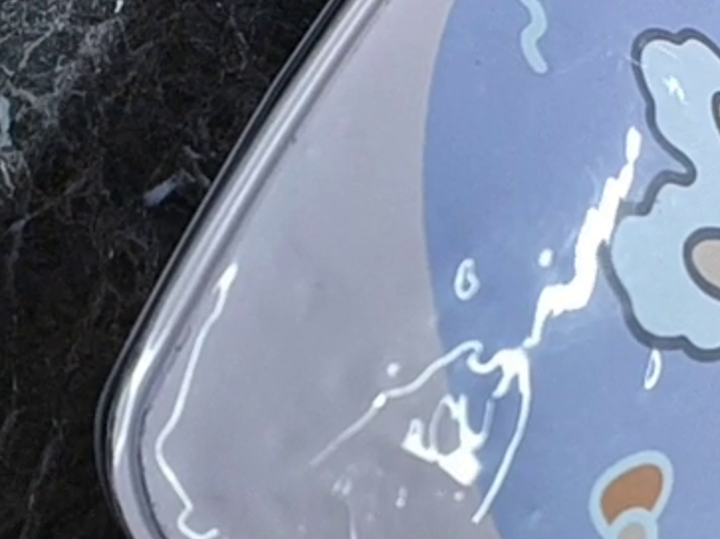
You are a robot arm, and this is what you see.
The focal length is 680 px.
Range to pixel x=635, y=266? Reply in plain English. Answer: Pixel x=635, y=266 lies at roughly 3.4 inches from the camera.
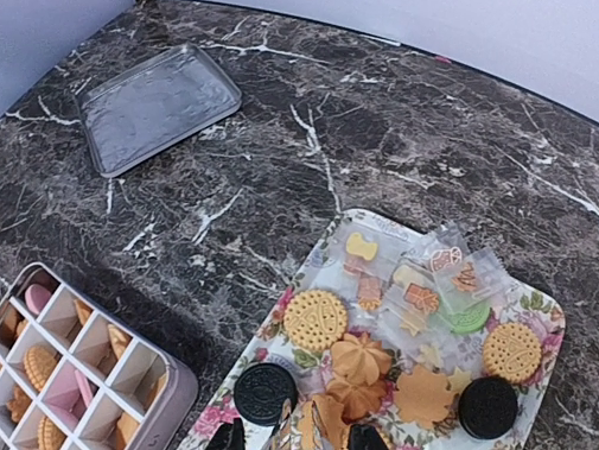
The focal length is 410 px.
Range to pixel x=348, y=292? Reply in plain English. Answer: Pixel x=348, y=292 lies at roughly 12.3 inches from the camera.
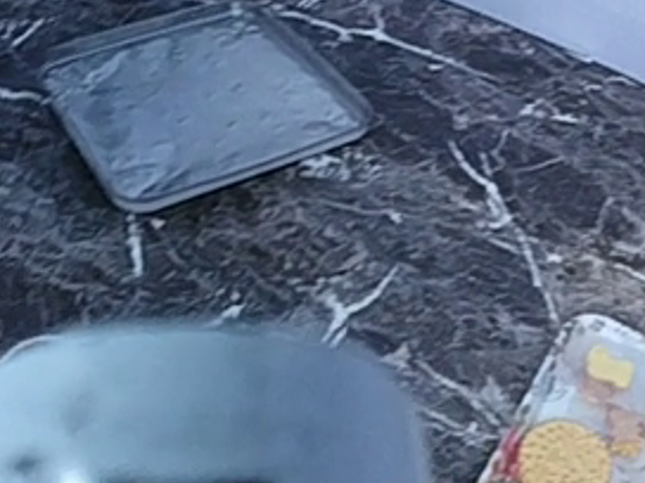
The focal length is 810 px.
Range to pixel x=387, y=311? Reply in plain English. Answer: Pixel x=387, y=311 lies at roughly 17.4 inches from the camera.
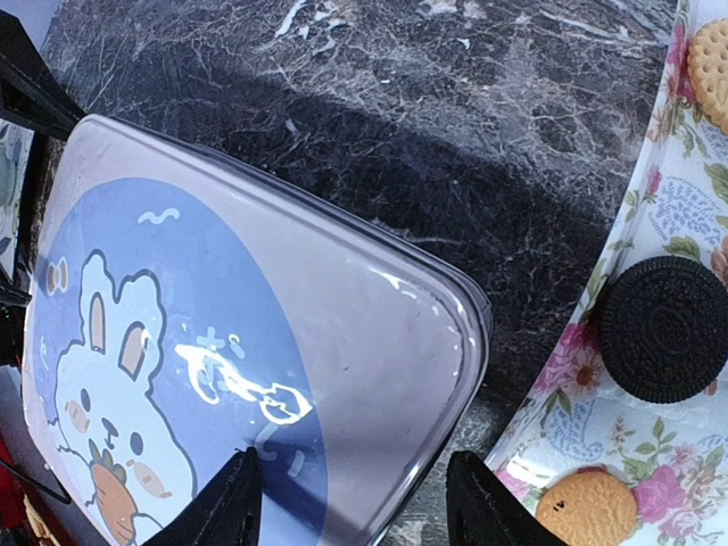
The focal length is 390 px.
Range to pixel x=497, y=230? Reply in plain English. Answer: Pixel x=497, y=230 lies at roughly 5.0 inches from the camera.
